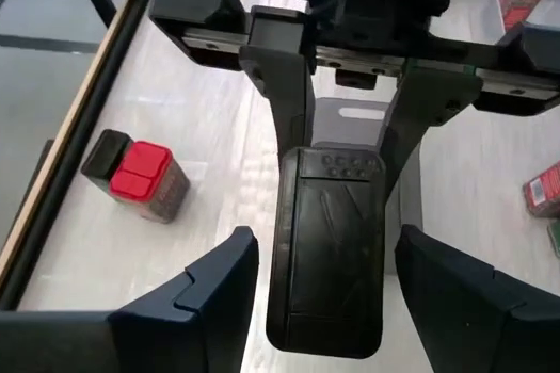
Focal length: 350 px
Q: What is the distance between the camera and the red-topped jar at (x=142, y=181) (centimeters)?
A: 35.4cm
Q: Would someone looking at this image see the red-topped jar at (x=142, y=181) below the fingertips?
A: no
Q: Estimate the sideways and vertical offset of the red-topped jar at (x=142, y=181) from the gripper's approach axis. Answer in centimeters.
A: left 16.7cm; down 6.2cm
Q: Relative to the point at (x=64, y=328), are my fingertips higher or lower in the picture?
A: higher
